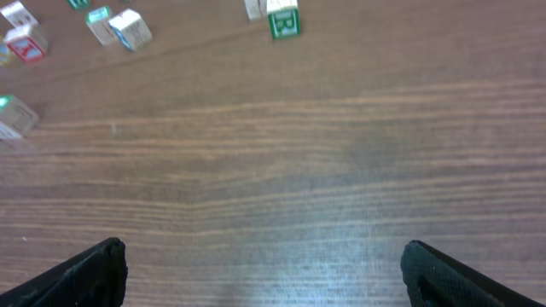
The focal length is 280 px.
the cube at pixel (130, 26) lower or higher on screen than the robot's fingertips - higher
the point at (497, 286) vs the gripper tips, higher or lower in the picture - lower
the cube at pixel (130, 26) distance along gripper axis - 27.0 cm
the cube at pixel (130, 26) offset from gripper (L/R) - 16.1 cm left
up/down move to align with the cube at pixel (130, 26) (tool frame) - 7.2 cm up
